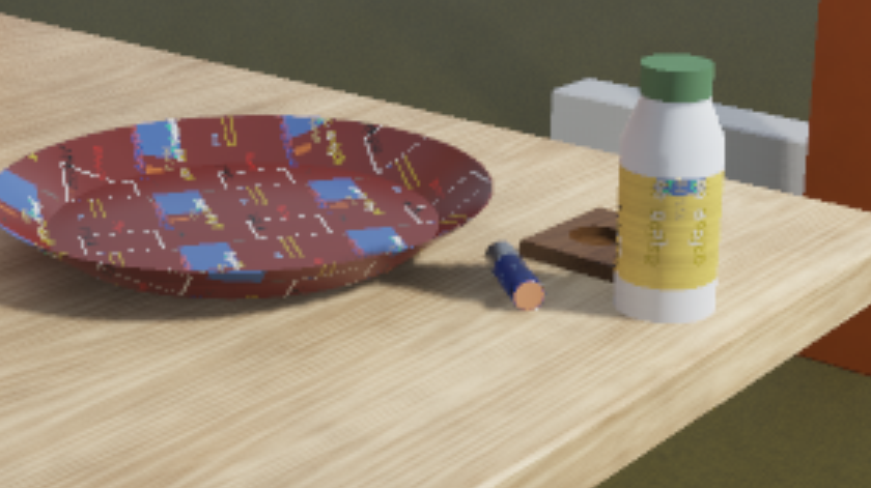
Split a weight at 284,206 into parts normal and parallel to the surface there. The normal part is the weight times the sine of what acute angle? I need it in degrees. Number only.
90

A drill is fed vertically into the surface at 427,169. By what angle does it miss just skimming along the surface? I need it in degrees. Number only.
53

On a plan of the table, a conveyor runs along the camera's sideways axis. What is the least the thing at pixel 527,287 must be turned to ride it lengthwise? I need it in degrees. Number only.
78

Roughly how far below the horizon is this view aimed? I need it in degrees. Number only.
20

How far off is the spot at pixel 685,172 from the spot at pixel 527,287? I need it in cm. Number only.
8.4

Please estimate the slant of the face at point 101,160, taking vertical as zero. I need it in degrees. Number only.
53

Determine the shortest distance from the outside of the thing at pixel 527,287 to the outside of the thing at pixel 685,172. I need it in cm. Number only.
3.0

